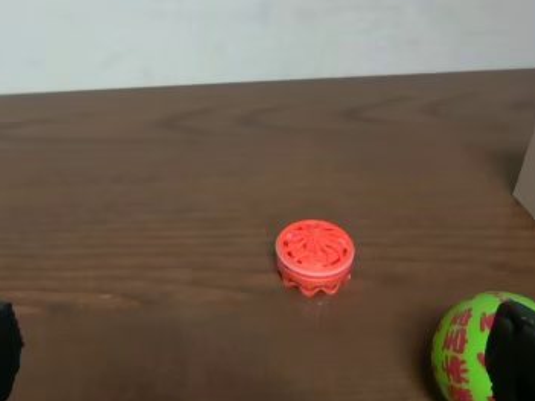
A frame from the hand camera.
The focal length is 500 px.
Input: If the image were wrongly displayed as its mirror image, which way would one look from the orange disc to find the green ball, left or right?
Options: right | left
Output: left
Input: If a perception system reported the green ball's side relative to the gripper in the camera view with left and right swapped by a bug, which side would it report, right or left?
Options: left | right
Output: left
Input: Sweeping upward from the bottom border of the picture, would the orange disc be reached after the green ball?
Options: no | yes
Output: yes
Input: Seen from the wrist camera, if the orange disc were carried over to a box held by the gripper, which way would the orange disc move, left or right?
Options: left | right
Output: left
